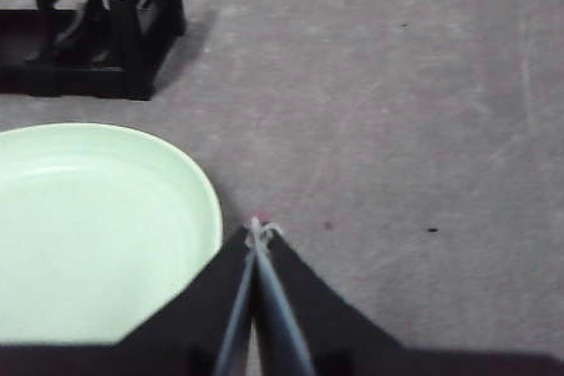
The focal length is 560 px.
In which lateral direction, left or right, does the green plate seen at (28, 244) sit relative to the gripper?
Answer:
left
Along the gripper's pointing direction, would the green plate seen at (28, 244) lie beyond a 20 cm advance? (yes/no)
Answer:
no
